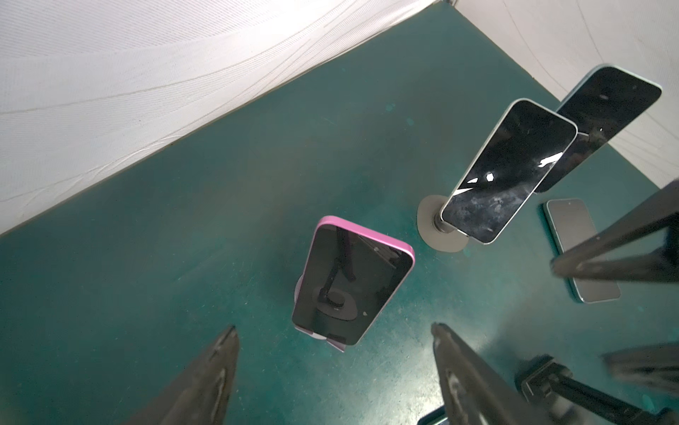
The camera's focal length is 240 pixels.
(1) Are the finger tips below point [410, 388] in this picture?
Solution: no
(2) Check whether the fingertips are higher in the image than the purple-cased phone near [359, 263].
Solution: no
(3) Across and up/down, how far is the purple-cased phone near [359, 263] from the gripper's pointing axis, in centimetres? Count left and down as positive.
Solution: -1.6, 2.1
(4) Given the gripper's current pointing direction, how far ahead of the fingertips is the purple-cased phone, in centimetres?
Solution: 7.0
